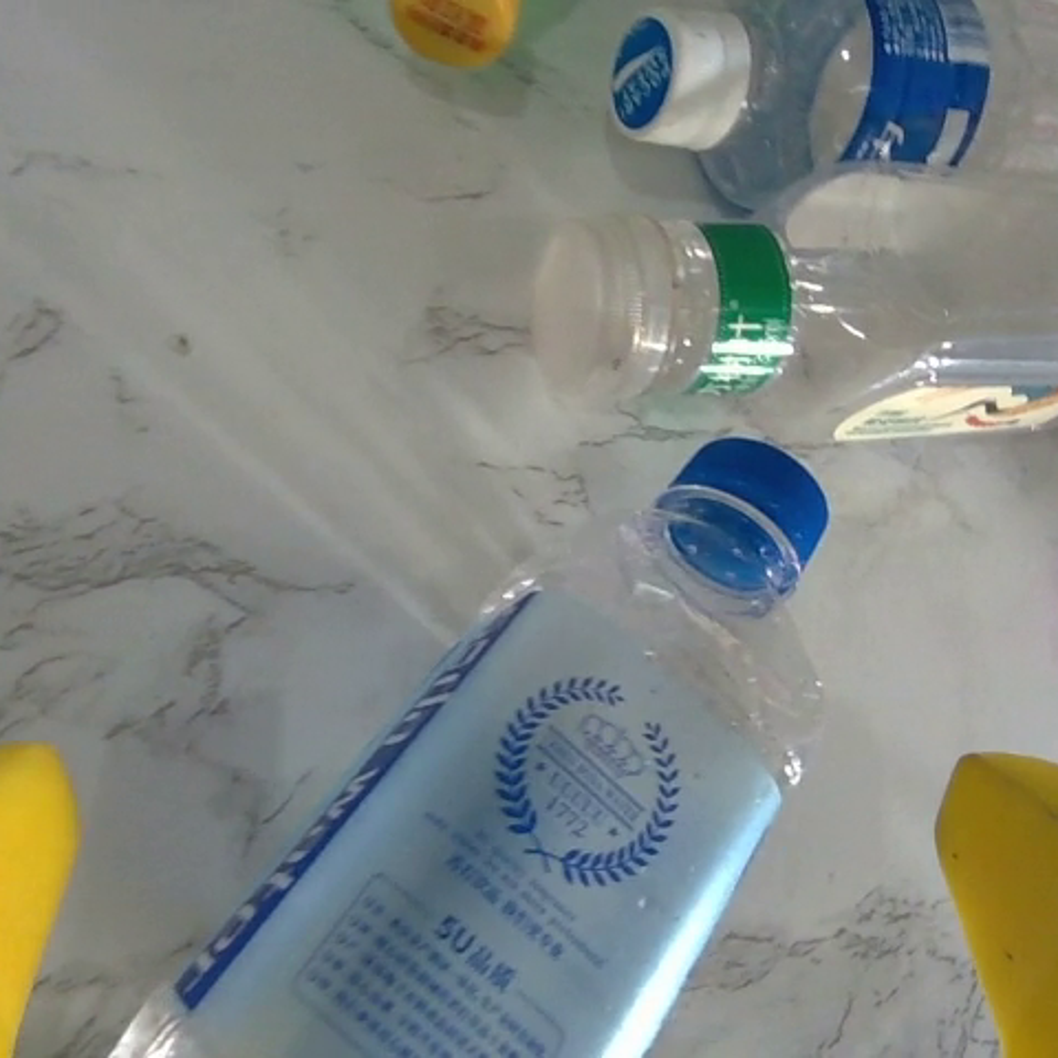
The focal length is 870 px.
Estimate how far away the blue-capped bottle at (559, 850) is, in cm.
12.7
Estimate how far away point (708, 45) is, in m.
0.20
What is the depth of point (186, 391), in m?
0.17
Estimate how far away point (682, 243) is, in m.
0.18
